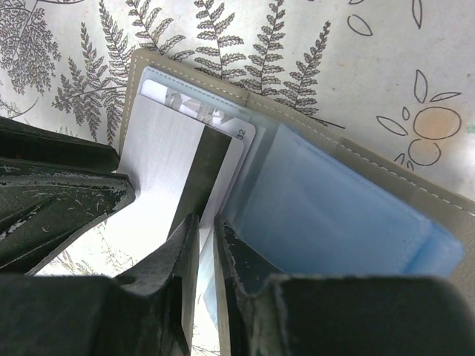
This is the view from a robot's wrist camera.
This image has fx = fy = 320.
Q1. The credit card at (x=165, y=148) doesn't move. Which way, right or left, does the wallet at (x=349, y=215) need to travel in the image to reach it?
A1. left

Q2. Determine whether the wallet at (x=349, y=215) is down or up from the credit card at (x=165, y=148) in the image.
A2. down

Q3. gripper goes 6 cm forward, fingertips past the credit card at (x=165, y=148)? Reply YES or NO.
A3. YES

